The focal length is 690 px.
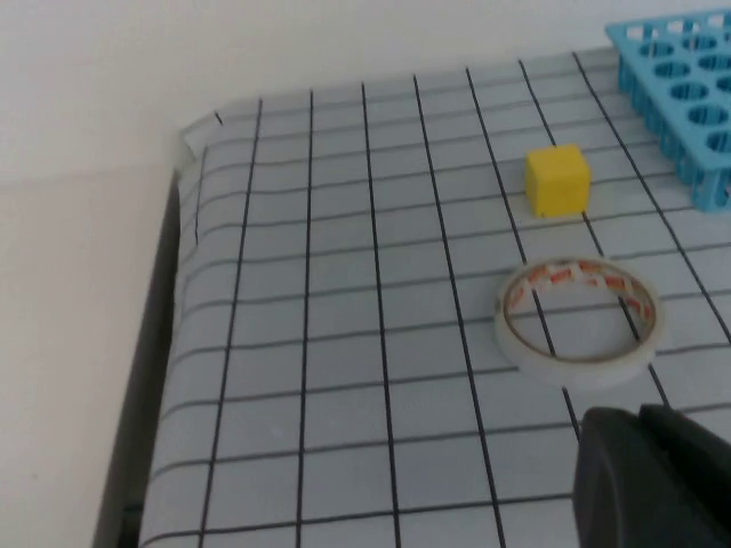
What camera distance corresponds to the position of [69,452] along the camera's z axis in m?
0.467

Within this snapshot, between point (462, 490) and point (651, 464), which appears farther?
point (462, 490)

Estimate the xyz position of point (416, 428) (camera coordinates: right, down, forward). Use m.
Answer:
(0.028, 0.083, 0.390)

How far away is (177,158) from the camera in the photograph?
0.747 metres

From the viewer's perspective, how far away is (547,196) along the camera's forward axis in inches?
19.61

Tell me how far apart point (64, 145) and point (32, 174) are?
0.054 m

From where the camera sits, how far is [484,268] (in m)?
0.479

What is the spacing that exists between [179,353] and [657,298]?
11.84 inches

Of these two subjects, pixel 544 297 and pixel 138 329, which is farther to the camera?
pixel 138 329

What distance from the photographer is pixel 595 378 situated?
38.8 centimetres

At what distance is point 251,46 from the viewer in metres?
0.667

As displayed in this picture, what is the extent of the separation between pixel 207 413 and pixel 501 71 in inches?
17.70

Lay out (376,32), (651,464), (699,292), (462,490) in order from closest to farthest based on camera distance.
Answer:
(651,464) < (462,490) < (699,292) < (376,32)

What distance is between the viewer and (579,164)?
0.492 m

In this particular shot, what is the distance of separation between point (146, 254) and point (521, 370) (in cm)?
37.4

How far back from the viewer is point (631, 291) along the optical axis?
1.424 feet

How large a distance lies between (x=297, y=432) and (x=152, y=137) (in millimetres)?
447

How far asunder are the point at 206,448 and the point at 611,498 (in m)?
0.337

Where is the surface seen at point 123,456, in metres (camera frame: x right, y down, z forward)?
(-0.163, 0.118, 0.471)

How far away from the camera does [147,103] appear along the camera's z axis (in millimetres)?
702

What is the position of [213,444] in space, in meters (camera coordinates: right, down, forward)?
(-0.088, 0.094, 0.398)

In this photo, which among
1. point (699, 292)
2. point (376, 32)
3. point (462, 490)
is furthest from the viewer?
point (376, 32)
